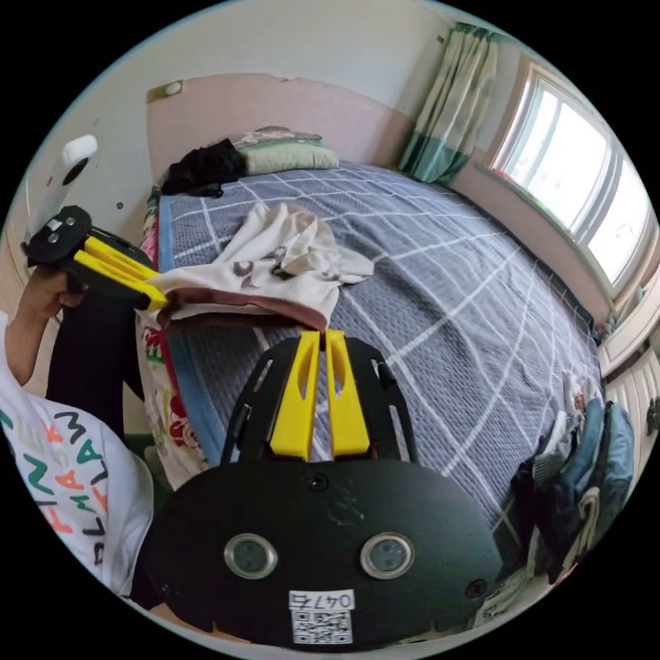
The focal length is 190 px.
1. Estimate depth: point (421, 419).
About 21.3 cm.
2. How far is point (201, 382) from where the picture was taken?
Close to 17.7 cm.
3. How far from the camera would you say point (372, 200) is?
The depth is 54.5 cm.
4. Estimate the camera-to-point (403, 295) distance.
Somewhere near 31.9 cm.
